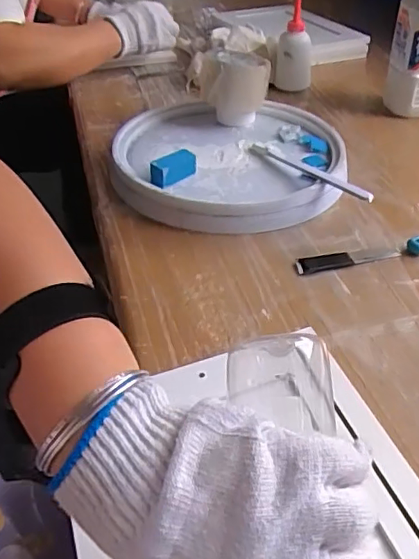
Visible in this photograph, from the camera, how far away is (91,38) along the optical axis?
839 millimetres

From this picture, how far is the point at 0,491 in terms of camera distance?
473mm

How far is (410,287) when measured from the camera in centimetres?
53.6

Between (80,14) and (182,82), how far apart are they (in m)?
0.295

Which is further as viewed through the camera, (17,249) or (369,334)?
(369,334)

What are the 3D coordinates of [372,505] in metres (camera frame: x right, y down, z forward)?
(0.099, 0.136, 0.342)

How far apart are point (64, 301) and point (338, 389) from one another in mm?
210

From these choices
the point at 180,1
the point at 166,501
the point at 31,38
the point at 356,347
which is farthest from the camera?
the point at 180,1

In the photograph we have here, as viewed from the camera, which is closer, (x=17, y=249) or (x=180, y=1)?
(x=17, y=249)

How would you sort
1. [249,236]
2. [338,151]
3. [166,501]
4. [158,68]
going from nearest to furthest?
[166,501], [249,236], [338,151], [158,68]

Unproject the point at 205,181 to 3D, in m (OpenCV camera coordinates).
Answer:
(-0.005, -0.119, 0.655)

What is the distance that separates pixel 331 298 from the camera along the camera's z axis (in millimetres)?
523

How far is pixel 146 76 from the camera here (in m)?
0.984

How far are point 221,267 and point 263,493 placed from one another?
1.139ft

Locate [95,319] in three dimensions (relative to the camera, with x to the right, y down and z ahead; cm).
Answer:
(-5.5, 1.9, 27.5)

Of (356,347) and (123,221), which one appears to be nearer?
(356,347)

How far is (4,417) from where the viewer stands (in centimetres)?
142.0

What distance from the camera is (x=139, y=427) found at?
0.806 ft

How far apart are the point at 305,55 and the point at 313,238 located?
1.453ft

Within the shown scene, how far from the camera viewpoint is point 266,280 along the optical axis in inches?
21.51

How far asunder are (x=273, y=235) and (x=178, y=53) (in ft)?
2.181

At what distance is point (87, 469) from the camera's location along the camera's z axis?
0.239 meters

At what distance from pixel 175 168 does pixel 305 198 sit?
157 mm
